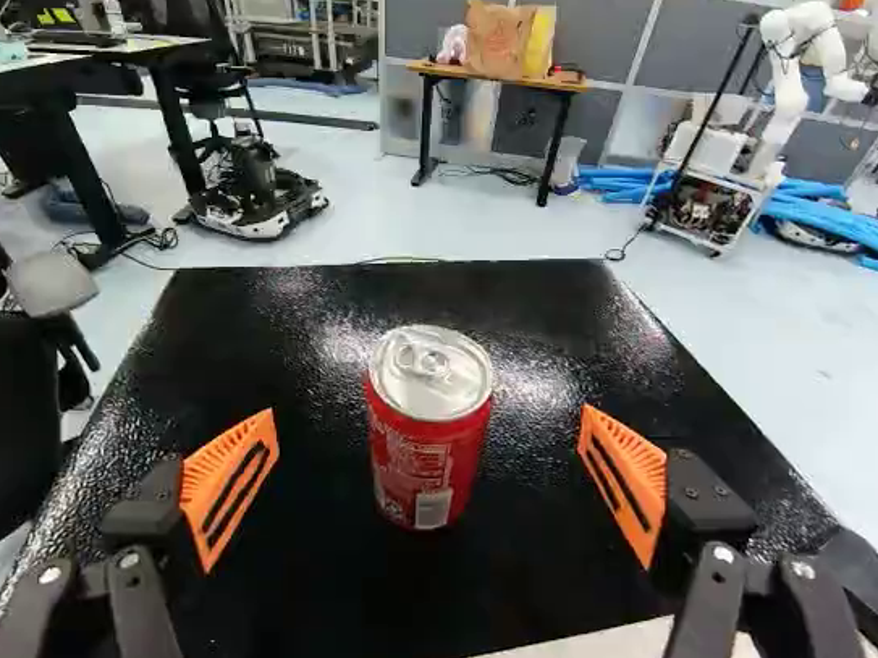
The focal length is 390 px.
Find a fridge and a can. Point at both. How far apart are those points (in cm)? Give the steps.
Fridge: at (316, 610), depth ≈ 18.2 cm
Can: at (430, 466), depth ≈ 17.6 cm
Difference in the image plane ≈ 8.9 cm
Depth difference = 18.2 - 17.6 = 0.6 cm
Total distance = sqrt(difference in the image plane^2 + depth difference^2) = sqrt(8.9^2 + 0.6^2) = 8.9 cm
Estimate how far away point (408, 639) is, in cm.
17.6
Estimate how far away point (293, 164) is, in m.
2.881
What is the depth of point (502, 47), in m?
1.992
